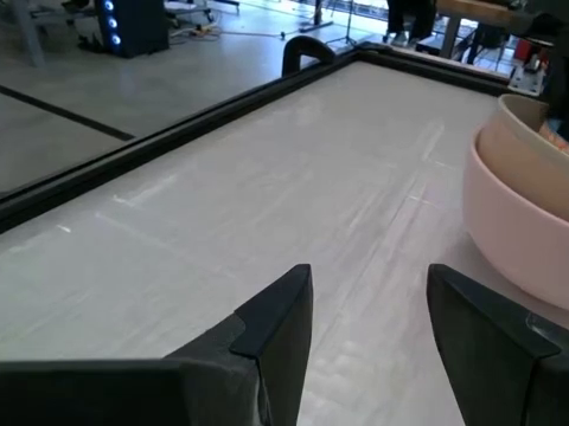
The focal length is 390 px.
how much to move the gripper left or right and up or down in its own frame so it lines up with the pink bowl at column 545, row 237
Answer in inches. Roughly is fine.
4 to the right / 1 down
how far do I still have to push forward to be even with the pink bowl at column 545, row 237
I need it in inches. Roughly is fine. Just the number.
4
